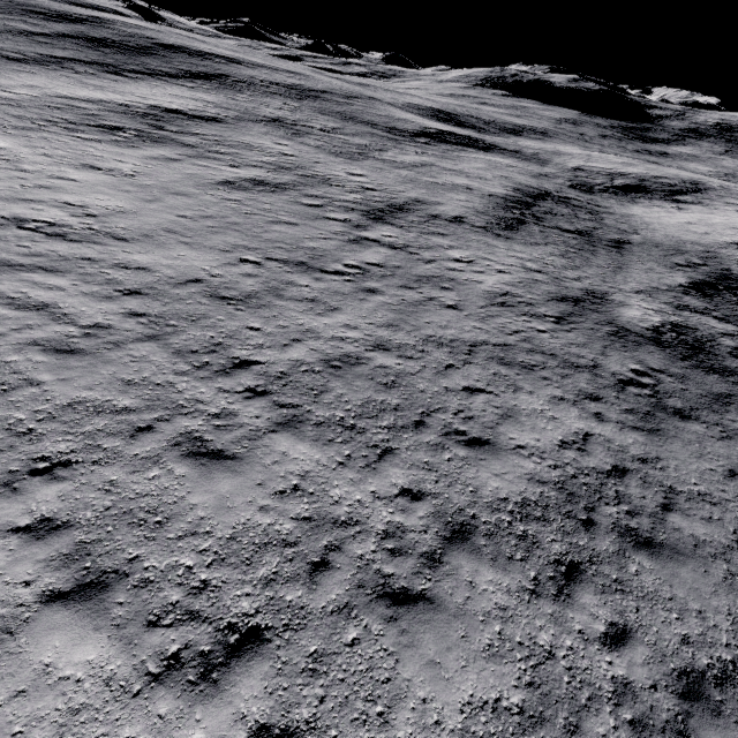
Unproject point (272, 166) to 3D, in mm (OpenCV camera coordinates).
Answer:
(-6340, -13325, 24297)

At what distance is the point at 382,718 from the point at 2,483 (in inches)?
252

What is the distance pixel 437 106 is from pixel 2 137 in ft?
267

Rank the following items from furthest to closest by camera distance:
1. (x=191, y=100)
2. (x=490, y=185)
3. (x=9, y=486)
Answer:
1. (x=191, y=100)
2. (x=490, y=185)
3. (x=9, y=486)

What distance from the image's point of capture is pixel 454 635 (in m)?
5.67

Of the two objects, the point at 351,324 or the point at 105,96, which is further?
the point at 105,96

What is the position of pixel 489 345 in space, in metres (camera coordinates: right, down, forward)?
(4.09, -0.80, 12.53)

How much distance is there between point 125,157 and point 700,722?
94.0 feet

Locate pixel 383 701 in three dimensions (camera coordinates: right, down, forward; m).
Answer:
(0.19, 4.38, 4.86)

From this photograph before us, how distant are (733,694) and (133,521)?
32.9ft

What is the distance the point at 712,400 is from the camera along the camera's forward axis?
12.9 m

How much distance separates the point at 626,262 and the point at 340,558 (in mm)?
25851

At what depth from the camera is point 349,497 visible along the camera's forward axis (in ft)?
23.0

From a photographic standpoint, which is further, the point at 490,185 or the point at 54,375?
the point at 490,185

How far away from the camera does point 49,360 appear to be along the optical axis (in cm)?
763

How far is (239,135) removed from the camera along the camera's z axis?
95.7 feet

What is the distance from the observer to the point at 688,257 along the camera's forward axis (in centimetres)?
2544

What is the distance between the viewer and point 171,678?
449 cm

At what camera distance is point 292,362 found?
9.56 m

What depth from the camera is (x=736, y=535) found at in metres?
8.56

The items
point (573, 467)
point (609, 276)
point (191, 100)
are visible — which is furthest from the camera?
point (191, 100)

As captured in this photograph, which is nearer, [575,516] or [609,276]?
[575,516]

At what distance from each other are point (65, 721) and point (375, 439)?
19.4 ft
